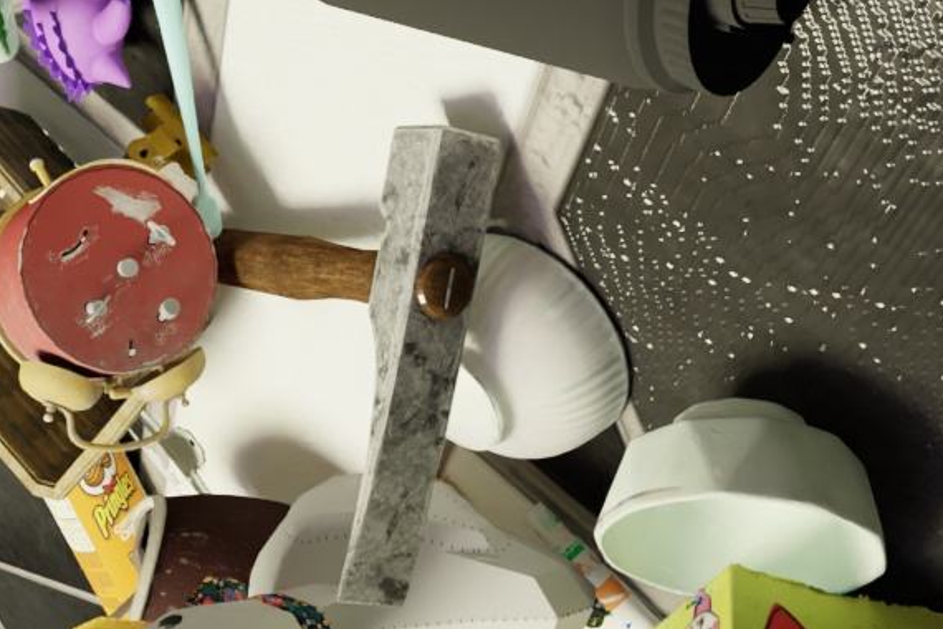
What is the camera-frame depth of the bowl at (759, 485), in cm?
64.5
